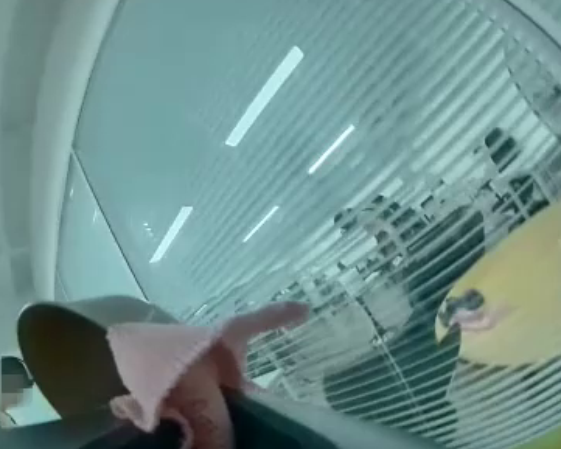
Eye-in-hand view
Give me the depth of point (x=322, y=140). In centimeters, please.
39.5cm.
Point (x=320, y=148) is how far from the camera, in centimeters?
Looks like 39.7cm.
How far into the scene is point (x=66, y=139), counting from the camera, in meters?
Depth: 0.843m.
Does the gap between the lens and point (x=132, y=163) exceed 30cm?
yes
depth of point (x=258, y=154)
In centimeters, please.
Its depth is about 44.6cm.
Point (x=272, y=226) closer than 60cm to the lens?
yes
